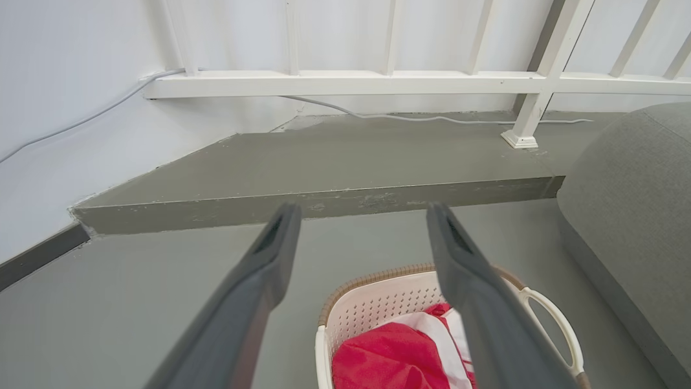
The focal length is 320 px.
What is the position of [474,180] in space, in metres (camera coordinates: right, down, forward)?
(0.292, -0.033, 0.704)

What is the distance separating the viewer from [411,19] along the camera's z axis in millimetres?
826

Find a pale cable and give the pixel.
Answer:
[431, 118]

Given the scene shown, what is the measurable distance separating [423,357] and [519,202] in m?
0.513

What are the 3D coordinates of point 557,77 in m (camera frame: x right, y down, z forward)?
(0.496, -0.273, 0.714)

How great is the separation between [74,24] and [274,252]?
0.602 metres

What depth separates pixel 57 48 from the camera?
45.4 cm

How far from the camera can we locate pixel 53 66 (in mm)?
461

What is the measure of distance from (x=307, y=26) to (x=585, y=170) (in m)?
0.697

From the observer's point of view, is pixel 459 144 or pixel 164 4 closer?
pixel 164 4

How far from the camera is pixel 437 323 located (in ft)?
1.445

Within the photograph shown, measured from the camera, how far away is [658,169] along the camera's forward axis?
41.4 centimetres

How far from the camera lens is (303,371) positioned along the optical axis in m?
0.459

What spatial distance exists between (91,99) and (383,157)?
573mm

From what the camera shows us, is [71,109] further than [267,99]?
No

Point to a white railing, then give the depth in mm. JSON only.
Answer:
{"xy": [354, 83], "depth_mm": 648}

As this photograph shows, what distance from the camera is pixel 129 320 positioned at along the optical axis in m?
0.507

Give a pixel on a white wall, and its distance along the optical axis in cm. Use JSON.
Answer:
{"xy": [36, 50], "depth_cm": 43.6}

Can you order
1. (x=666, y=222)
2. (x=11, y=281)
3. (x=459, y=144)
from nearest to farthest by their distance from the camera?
(x=666, y=222), (x=11, y=281), (x=459, y=144)

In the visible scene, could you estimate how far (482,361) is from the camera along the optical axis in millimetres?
66
